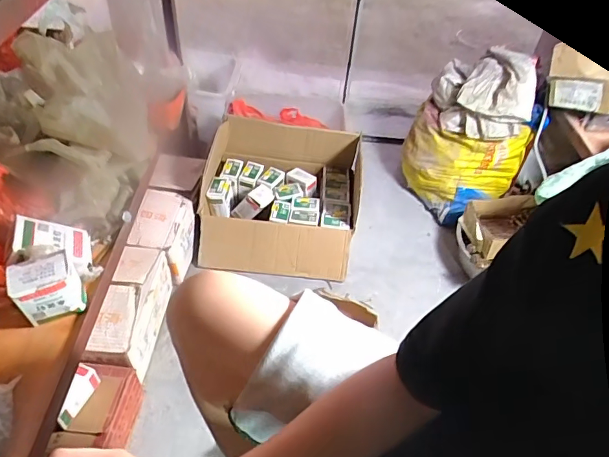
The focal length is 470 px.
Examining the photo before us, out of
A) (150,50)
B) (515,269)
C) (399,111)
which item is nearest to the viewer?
(515,269)

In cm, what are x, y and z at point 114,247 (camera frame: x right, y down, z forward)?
(-30.5, 3.1, 74.9)

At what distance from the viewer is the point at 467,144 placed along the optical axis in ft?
3.667

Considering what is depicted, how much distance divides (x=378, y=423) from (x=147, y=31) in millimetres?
823

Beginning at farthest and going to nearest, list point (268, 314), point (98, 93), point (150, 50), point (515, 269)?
point (150, 50) > point (98, 93) > point (268, 314) > point (515, 269)

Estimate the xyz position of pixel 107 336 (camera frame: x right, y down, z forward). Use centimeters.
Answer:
(-35.6, 19.4, 84.3)

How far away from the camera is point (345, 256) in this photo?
112.2 centimetres

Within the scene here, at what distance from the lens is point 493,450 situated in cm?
42.5

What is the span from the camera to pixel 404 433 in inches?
16.12

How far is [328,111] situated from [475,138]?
1.499 ft

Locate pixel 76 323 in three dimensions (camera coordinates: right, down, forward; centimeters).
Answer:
(-32.4, 13.5, 66.5)

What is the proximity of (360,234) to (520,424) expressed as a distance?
775 millimetres

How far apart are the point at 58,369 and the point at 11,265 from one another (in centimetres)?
14.9

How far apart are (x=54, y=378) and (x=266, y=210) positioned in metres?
0.669

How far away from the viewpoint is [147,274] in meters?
0.911

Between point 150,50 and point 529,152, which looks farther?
point 529,152

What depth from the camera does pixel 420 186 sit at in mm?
1280

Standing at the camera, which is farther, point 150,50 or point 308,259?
point 308,259

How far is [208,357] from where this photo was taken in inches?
19.00

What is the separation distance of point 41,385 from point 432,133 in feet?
3.207

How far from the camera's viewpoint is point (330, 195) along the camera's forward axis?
3.925 ft

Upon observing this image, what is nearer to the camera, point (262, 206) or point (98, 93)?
point (98, 93)

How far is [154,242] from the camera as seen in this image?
3.287ft
